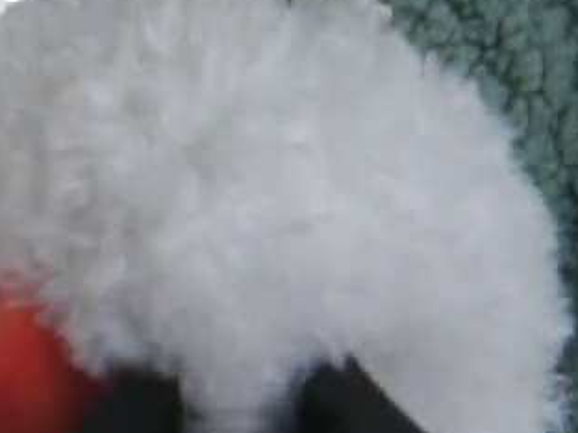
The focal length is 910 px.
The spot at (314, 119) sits 115 mm from the camera.
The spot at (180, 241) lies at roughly 103 mm from the camera.
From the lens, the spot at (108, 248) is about 106 mm away.
